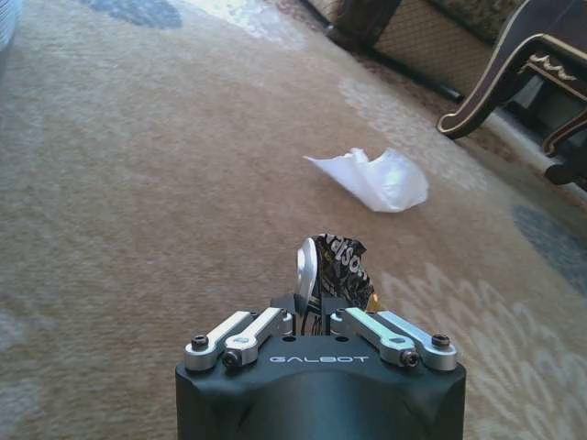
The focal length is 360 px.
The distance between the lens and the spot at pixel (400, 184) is 49.4 centimeters.
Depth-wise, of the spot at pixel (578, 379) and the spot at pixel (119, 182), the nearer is the spot at pixel (119, 182).
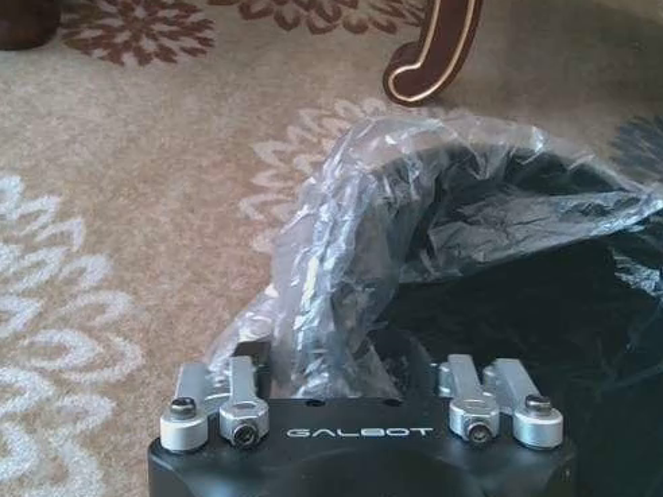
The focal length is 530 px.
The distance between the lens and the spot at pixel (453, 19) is 64.4 centimeters.
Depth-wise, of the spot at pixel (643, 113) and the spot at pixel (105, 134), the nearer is the spot at pixel (105, 134).
